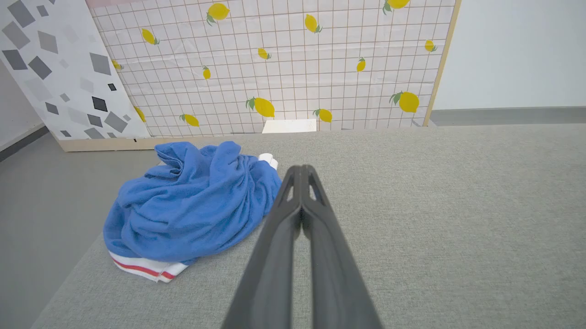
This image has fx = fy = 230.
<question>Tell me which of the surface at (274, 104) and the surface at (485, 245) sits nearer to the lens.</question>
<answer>surface at (485, 245)</answer>
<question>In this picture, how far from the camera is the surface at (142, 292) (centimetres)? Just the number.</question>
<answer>22.4</answer>
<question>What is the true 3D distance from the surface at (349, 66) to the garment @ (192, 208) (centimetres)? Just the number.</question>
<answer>74.4</answer>
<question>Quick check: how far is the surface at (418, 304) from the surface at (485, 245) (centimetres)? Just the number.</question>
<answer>9.8</answer>
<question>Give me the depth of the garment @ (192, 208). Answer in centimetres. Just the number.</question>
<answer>21.9</answer>
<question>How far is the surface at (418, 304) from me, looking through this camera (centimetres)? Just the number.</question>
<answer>18.4</answer>
